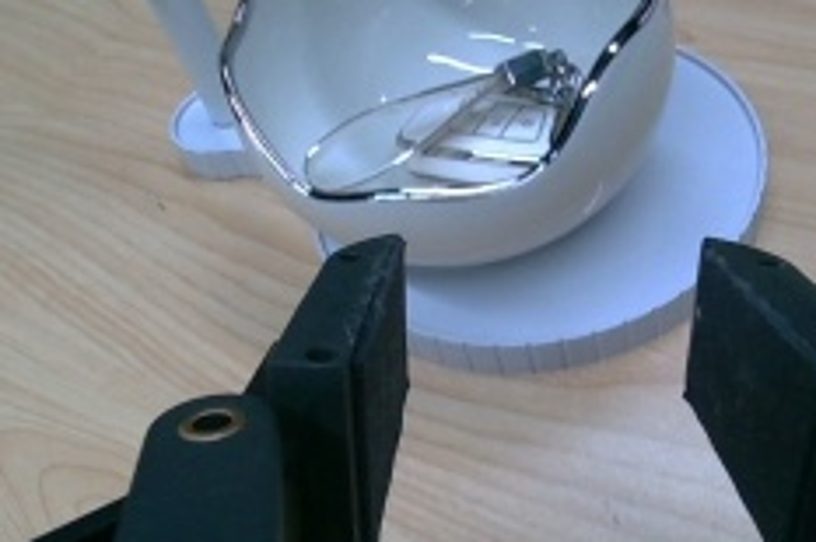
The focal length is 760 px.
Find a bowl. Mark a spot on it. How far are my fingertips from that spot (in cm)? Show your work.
Where the fingertips would meet: pixel (549, 316), depth ≈ 11.2 cm
Bowl: pixel (457, 1), depth ≈ 27.0 cm
Forward = object depth − fingertip depth = 27.0 − 11.2 = 15.8 cm
Right of the fingertips ≈ -2.0 cm
Down from the fingertips ≈ -10.3 cm
Straight-line distance = √(forward² + right² + down²) = √(15.8² + (-2.0)² + (-10.3)²) = 19.0 cm
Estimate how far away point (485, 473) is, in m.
0.22
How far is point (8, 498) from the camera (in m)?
0.25
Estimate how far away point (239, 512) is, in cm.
5.9
